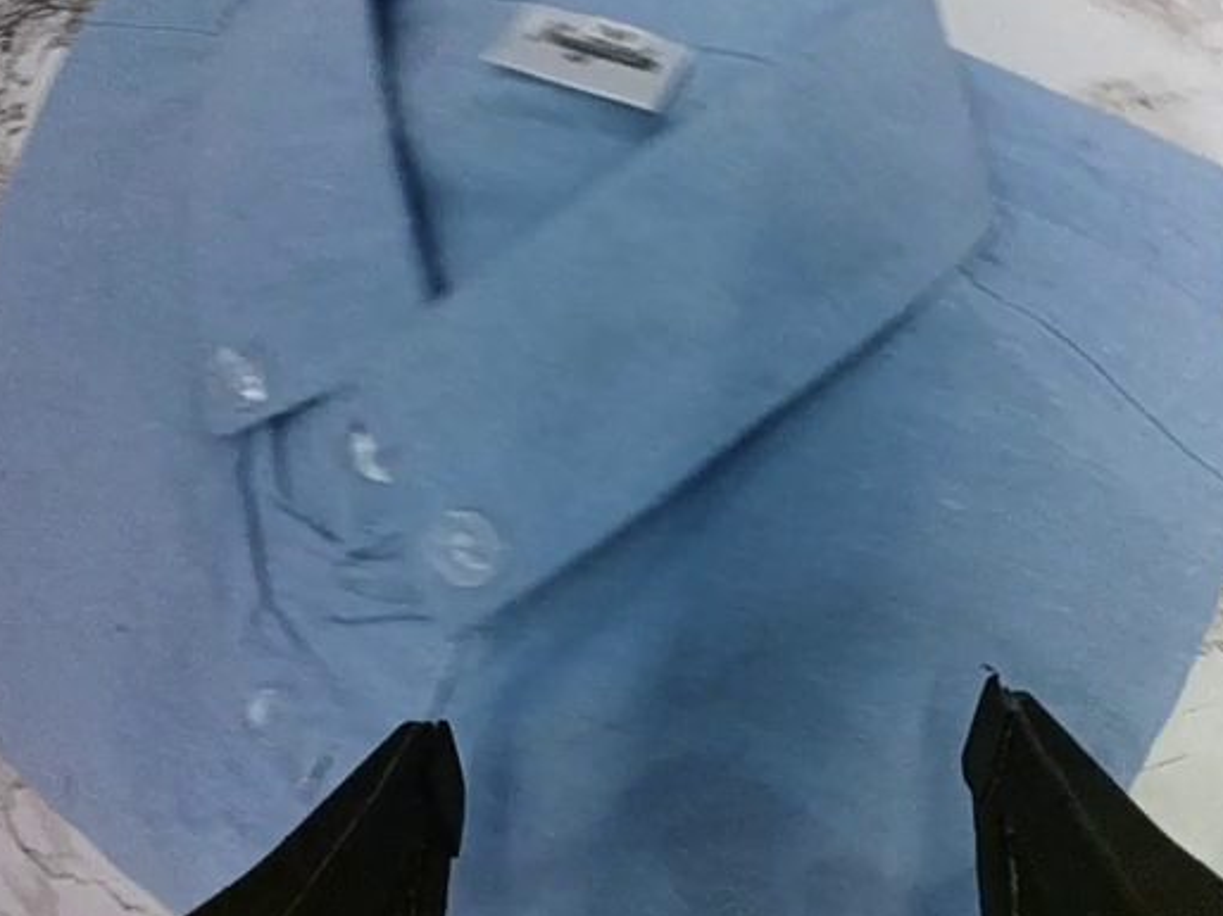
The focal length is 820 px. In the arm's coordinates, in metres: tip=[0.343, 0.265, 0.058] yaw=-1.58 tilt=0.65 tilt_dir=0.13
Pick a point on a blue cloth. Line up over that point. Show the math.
Blue cloth: pixel (408, 379)
Where the gripper would land: (715, 708)
Gap right in the picture ≈ -0.048 m
Gap up in the picture ≈ 0.054 m
Picture right, in the arm's axes = (cos(yaw), sin(yaw)) = (cos(-1.58), sin(-1.58)) = (-0.009, -1.000)
Picture up, in the arm's axes = (-sin(yaw), cos(yaw)) = (1.000, -0.009)
Move = gap right * picture right + gap up * picture up = -0.048 * (-0.009, -1.000) + 0.054 * (1.000, -0.009) = (0.054, 0.048) m
Target = tip + move = (0.343, 0.265) + (0.054, 0.048) = (0.397, 0.313) m
Distance to move = sqrt(0.054^2 + 0.048^2) = 0.072 m
Lined up to begin with (within 0.02 m)? 0.072 >= 0.02, so no
